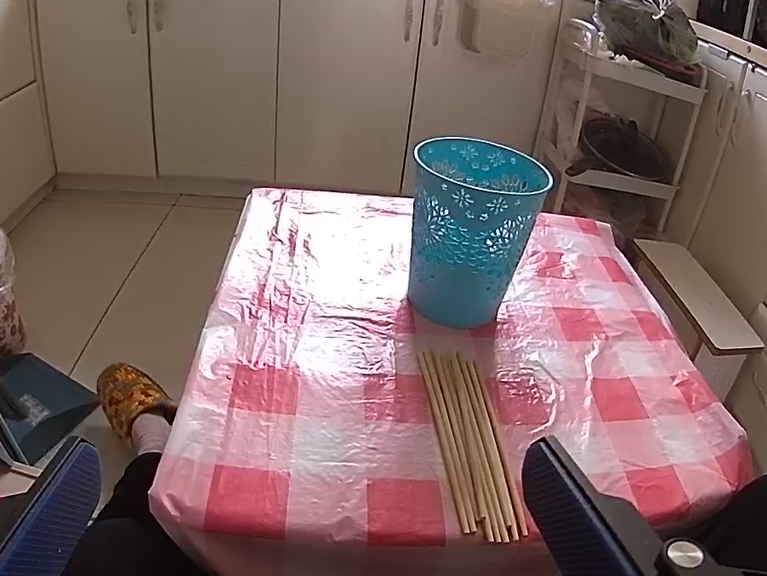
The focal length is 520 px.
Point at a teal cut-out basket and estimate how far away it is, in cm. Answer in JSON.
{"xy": [480, 192], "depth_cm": 40.9}
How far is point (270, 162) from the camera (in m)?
1.485
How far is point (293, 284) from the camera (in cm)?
54.6
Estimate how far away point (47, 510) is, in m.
0.084
